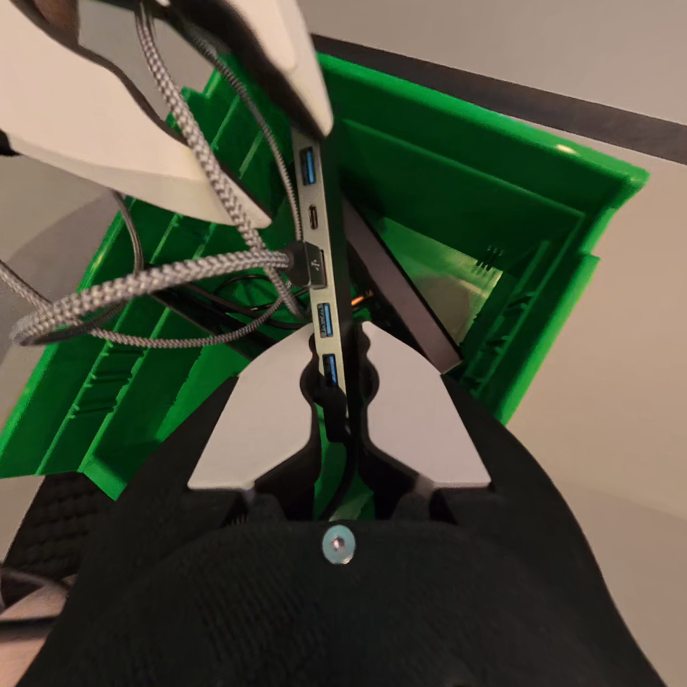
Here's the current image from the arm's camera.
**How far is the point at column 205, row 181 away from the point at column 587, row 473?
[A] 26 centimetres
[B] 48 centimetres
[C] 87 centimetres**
[A]

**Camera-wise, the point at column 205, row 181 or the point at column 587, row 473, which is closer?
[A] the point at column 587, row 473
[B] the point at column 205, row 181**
[B]

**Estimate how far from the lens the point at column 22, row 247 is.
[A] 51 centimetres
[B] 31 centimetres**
[B]

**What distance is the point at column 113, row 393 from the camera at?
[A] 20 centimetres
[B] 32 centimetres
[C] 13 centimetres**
[A]

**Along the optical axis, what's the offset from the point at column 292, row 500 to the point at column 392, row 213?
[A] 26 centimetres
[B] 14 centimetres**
[B]

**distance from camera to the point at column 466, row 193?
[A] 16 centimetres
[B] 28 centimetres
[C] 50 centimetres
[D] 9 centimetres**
[A]

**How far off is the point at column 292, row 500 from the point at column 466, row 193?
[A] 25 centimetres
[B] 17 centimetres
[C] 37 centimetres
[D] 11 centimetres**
[B]

